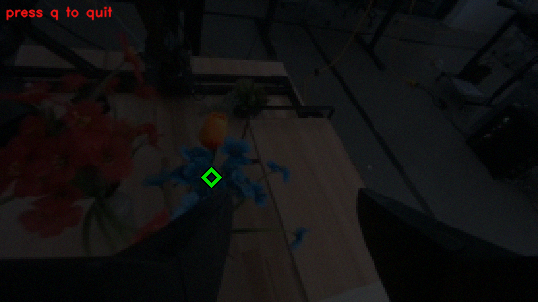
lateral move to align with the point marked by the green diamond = left 7.5 centimetres
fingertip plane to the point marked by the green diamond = 15.4 centimetres
